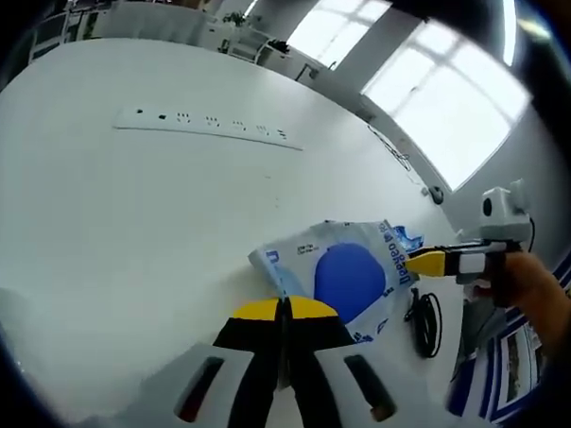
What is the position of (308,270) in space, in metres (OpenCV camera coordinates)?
(0.019, 0.046, 0.156)

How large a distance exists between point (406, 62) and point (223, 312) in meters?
2.97

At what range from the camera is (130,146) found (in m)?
0.14

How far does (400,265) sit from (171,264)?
0.25m

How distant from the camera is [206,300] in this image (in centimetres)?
11.7

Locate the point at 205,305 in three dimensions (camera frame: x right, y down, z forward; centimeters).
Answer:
(-5.3, 6.1, 11.5)

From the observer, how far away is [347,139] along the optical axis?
0.56 metres

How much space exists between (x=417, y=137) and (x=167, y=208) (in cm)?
247.3

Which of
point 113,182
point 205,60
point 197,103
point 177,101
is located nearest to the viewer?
point 113,182

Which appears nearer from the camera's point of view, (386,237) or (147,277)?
(147,277)

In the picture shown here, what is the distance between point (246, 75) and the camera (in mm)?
470

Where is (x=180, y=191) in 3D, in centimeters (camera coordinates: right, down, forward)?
(-9.1, -1.9, 15.4)

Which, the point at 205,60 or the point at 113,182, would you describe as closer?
the point at 113,182

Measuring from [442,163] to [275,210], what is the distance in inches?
90.33

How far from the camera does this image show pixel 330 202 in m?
0.28

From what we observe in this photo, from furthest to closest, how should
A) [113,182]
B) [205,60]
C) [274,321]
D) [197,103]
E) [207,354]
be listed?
[205,60], [197,103], [113,182], [274,321], [207,354]

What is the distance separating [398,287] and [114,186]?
1.041ft

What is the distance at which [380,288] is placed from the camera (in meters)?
0.19

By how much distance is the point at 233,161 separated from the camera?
8.48 inches

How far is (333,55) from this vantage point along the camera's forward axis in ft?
7.95

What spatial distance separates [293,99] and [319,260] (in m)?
0.52

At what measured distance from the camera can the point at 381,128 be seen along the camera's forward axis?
208.9cm

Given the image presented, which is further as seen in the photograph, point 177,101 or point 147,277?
point 177,101
